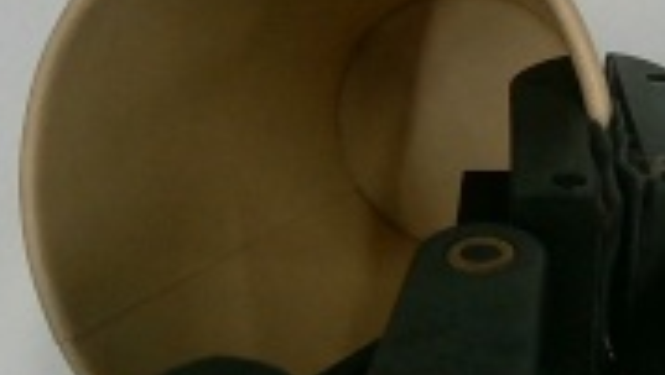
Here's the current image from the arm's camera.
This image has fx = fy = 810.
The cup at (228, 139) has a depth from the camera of 14.6 centimetres.
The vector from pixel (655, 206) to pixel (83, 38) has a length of 6.8 centimetres.
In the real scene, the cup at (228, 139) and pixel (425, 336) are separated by 8.8 centimetres, point to point.
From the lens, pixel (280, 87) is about 16.1 centimetres away.
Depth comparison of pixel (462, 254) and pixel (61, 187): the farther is pixel (61, 187).
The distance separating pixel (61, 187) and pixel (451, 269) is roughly 5.4 centimetres.
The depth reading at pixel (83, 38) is 10.2 centimetres.
